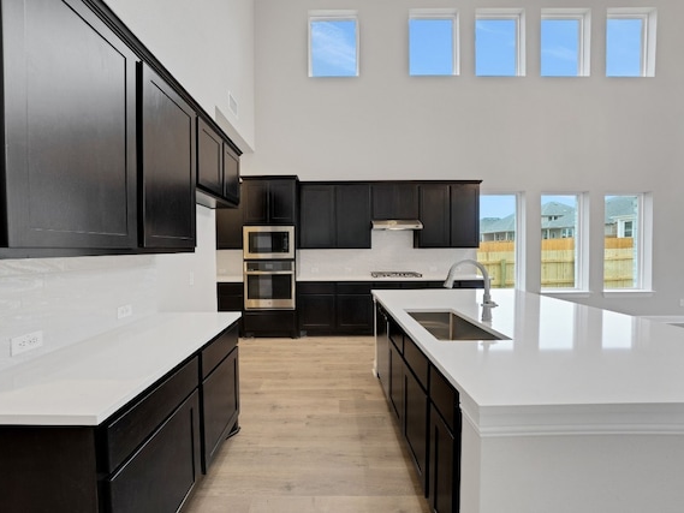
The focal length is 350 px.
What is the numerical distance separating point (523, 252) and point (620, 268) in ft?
5.84

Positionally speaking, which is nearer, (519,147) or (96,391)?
(96,391)

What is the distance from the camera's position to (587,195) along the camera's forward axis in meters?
6.16

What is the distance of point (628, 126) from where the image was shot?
612 centimetres

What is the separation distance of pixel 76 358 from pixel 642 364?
2.37 m

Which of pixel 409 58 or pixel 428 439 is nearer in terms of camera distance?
pixel 428 439

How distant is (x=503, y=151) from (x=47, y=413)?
21.6ft

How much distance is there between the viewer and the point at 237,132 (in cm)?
487

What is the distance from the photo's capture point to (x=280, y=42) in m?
5.84

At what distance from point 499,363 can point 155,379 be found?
1.37m

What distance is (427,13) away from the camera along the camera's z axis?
599cm

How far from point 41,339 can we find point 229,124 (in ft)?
12.0

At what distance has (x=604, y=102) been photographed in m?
6.10

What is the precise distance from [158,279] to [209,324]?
658 millimetres

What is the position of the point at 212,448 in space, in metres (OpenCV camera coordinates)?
(-0.75, 1.10, 1.97)

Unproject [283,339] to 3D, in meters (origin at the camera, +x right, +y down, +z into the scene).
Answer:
(-0.89, 1.24, 5.18)

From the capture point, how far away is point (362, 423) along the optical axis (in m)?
2.74

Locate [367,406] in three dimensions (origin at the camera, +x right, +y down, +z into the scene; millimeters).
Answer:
(212, 1295, 3012)

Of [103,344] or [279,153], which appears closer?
[103,344]

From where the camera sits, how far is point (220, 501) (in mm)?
1919

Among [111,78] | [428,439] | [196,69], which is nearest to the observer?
[111,78]

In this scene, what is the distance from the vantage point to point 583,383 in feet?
3.99

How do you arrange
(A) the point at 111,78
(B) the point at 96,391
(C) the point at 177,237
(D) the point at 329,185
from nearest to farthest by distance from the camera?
1. (B) the point at 96,391
2. (A) the point at 111,78
3. (C) the point at 177,237
4. (D) the point at 329,185
